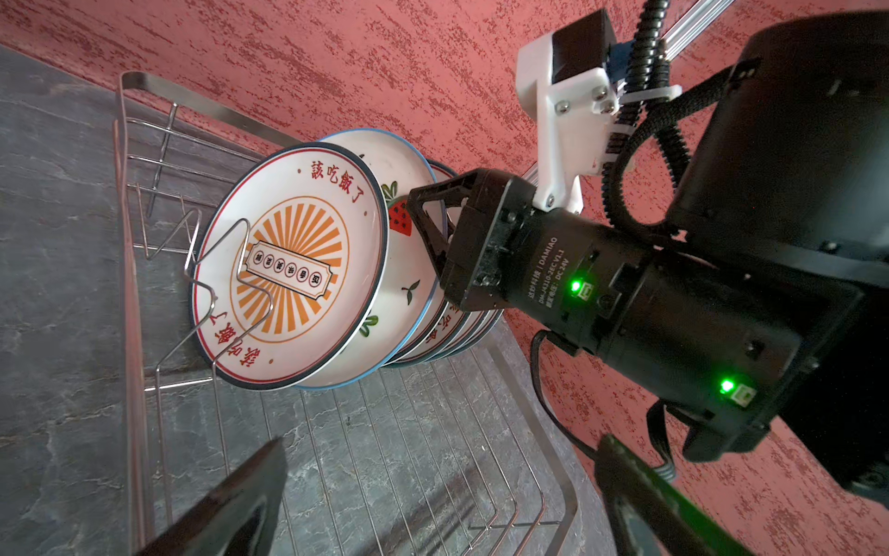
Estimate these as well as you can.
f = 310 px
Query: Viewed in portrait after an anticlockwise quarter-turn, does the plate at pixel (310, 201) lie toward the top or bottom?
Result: Bottom
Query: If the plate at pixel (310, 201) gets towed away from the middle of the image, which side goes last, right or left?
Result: Right
